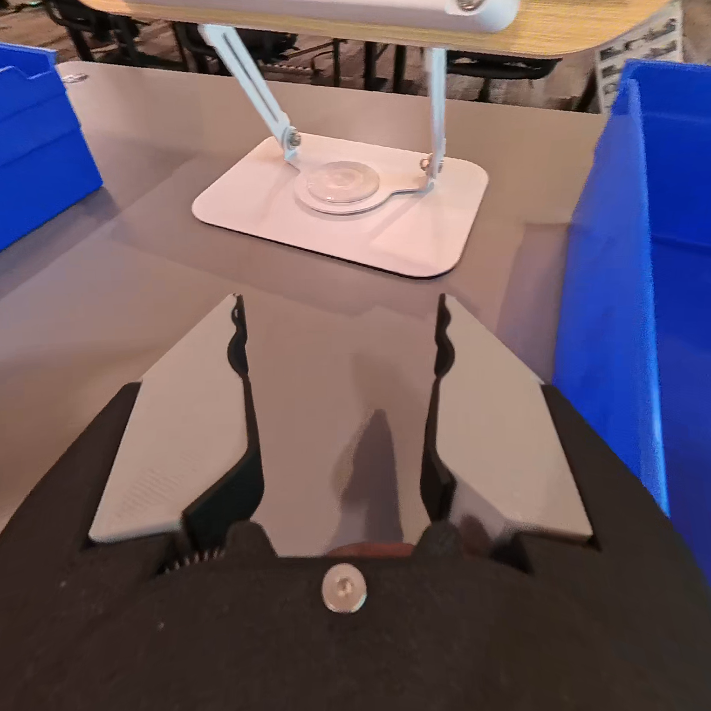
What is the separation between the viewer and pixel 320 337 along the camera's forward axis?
0.753ft

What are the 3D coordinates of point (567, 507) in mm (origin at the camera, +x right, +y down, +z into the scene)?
(36, 25, 67)

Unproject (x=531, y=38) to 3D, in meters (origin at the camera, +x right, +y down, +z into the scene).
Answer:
(0.072, -0.130, 0.147)

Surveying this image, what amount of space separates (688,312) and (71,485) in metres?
0.311

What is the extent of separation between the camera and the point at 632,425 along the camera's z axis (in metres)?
0.098

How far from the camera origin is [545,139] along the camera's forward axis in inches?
14.64

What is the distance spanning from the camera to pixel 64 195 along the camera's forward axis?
30.3 centimetres

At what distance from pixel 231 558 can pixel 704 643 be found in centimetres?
6.4

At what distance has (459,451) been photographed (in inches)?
2.98

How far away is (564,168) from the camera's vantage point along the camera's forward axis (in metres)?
0.340

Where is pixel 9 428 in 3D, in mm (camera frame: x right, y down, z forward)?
(-183, 38, 195)

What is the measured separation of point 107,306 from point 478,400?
25.4 cm

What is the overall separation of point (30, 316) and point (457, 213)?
315 millimetres

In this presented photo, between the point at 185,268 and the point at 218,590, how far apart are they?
258mm

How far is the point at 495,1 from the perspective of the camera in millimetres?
133

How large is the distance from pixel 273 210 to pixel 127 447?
267 mm

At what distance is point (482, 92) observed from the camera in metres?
1.679

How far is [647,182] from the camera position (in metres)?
0.251
